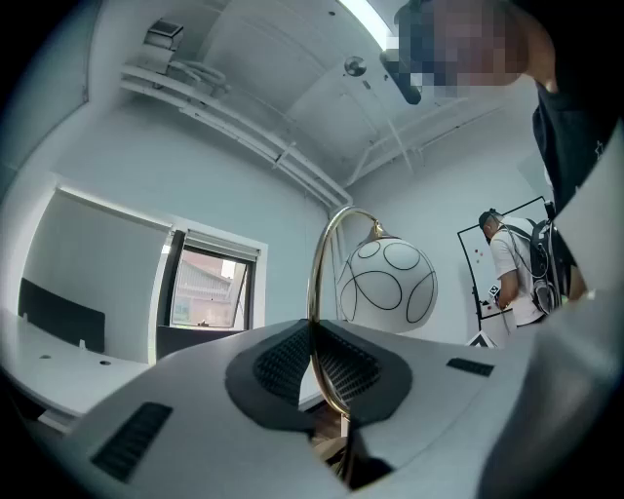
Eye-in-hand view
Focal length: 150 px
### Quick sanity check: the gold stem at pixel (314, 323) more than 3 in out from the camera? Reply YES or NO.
YES.

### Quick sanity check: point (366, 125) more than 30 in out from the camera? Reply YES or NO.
YES.

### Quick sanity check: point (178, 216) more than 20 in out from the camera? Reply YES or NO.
YES.

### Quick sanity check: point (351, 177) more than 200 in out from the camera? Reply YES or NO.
NO.

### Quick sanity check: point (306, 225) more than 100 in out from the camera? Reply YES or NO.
NO.

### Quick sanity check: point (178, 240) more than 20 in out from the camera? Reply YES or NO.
YES.

